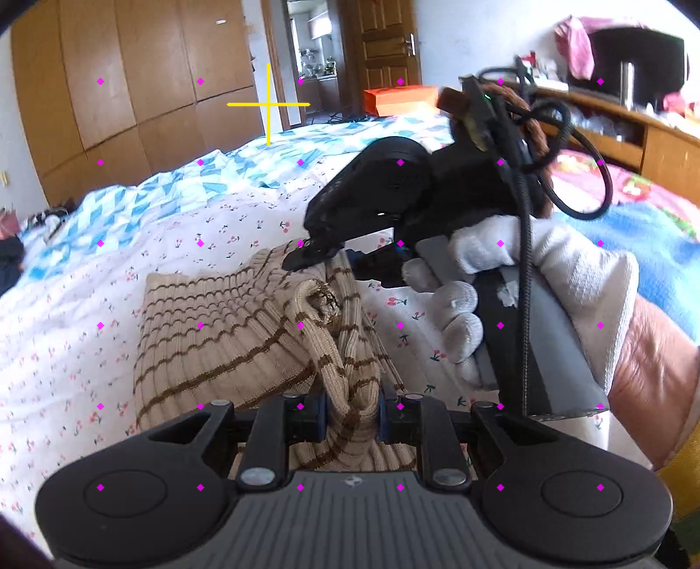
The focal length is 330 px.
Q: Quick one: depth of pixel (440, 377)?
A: 0.23m.
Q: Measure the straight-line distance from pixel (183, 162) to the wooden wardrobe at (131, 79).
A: 0.73m.
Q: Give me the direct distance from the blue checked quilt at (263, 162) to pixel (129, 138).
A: 1.61m.
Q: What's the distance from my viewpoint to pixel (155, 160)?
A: 1.70m.
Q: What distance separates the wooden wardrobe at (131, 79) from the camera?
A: 1.31m.
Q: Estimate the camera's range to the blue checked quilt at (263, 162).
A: 0.74m.
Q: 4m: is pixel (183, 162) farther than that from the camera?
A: No.
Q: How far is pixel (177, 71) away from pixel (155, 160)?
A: 0.62m.
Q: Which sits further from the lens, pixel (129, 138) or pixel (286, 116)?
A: Pixel (286, 116).
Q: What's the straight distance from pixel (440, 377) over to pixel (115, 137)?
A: 2.30m.
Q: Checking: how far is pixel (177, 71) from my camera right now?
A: 1.44m.
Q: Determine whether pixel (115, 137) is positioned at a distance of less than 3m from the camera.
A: Yes.
